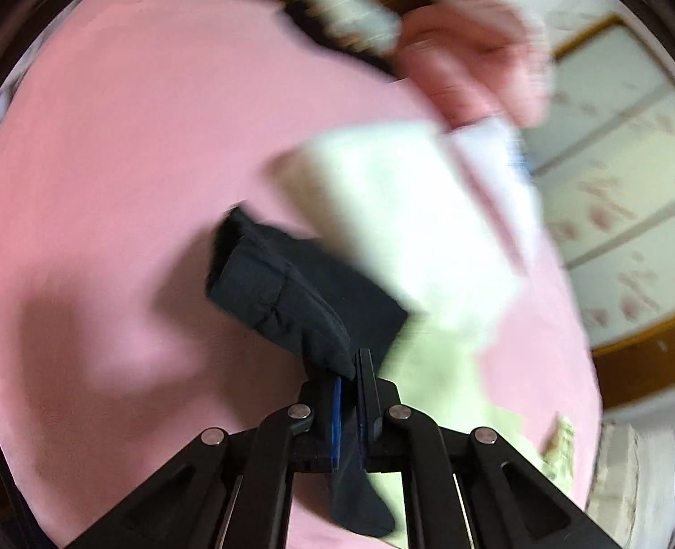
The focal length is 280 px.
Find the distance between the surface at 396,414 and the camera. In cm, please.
7 cm or so.
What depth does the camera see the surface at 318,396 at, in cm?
Depth: 8 cm.
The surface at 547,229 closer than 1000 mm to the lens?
no
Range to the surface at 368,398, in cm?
Looks like 8 cm.
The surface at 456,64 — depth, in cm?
60 cm or so.
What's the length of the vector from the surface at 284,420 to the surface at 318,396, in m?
0.02 m
